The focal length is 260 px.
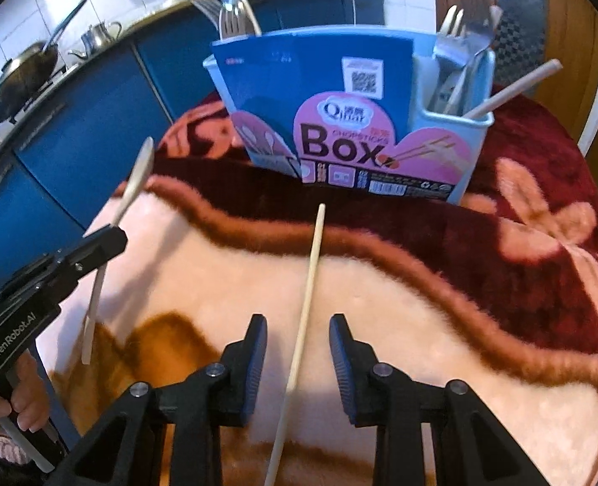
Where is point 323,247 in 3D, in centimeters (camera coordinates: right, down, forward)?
(1.5, 0.3, 16.1)

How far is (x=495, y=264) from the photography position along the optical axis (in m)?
0.132

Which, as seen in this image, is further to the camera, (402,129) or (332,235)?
(332,235)

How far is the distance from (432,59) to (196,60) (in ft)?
2.195

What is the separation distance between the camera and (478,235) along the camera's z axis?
5.70 inches

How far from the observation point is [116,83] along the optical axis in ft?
1.362

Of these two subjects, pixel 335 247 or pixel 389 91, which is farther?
pixel 335 247

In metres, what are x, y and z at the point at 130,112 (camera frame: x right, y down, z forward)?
(-0.424, -0.339, 0.492)

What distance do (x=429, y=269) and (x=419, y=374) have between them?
6.2 cm

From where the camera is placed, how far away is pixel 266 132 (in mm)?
166

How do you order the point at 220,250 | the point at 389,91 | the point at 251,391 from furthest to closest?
1. the point at 220,250
2. the point at 389,91
3. the point at 251,391

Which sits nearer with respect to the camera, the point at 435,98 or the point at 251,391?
the point at 251,391

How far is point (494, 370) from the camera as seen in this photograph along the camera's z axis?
99 millimetres

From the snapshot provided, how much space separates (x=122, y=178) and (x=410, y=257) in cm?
71.7

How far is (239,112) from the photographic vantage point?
16.4 centimetres

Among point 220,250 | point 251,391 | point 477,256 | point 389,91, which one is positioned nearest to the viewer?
point 251,391

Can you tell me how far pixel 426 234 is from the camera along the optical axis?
154 mm

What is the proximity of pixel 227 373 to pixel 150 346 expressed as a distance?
0.112 m

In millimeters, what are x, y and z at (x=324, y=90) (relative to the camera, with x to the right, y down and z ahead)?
(14, -84, 124)

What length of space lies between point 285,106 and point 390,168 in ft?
0.255

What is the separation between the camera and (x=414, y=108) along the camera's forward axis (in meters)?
0.116

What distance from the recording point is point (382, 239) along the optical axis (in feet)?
0.516
